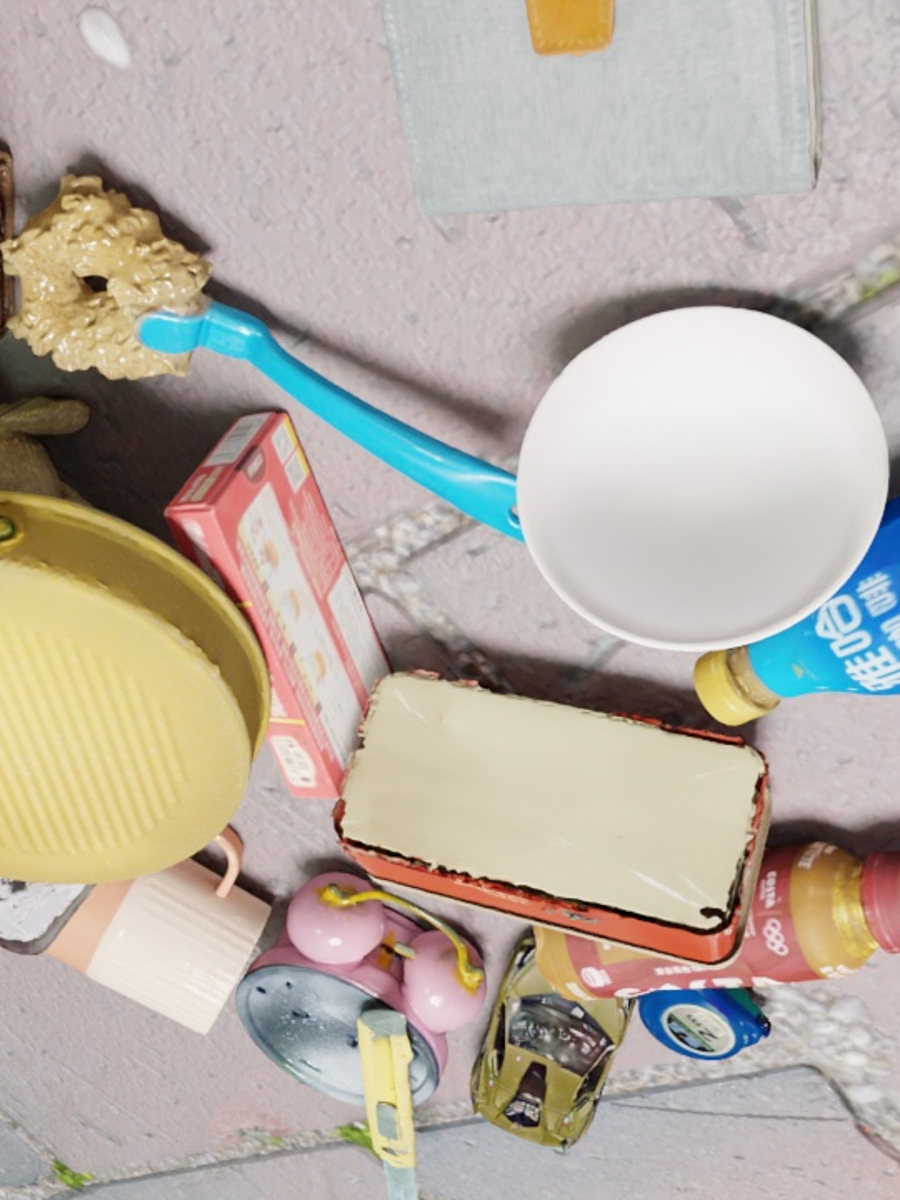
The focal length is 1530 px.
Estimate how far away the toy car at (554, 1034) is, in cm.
79.7
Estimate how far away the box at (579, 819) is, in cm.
63.3
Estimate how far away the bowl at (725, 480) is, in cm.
52.7
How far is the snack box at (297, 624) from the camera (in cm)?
64.5
